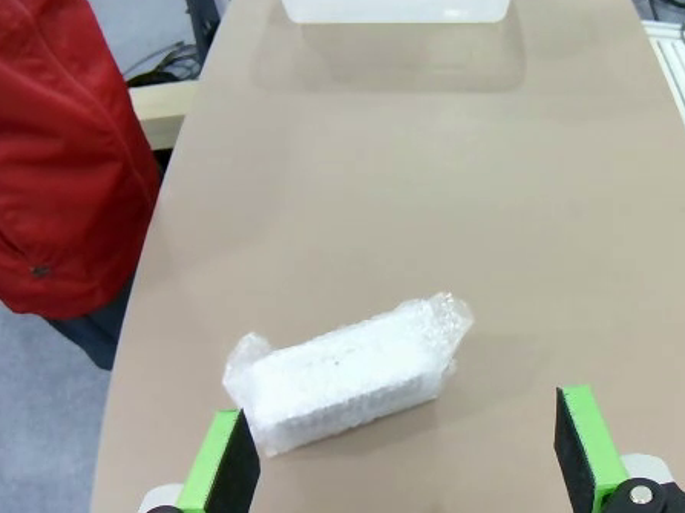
- camera-to-point at (650,282) distance: 46.7 centimetres
- camera-to-point at (262,486) distance: 42.3 centimetres
- camera-to-point at (578,48) distance: 63.6 centimetres
- camera-to-point at (169,46) distance: 218.3 centimetres
- camera-to-point at (65,231) distance: 60.8 centimetres
- camera-to-point at (356,182) distance: 56.5 centimetres
- the point at (196,0) depth: 165.7 centimetres
